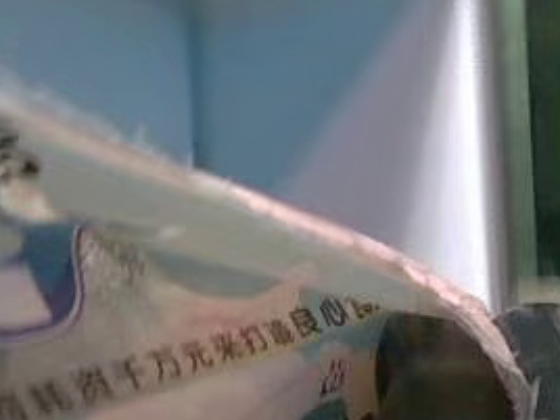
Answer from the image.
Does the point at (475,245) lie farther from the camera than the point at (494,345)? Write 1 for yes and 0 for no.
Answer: 1
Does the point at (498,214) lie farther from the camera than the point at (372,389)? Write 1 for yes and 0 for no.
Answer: 1
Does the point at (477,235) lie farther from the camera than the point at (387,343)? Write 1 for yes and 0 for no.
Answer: 1
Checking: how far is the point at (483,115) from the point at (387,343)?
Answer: about 20.7 cm
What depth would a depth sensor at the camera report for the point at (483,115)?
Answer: about 27.2 cm
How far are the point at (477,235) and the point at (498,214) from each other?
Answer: about 1.0 cm
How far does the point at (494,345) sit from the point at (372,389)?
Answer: about 1.4 cm
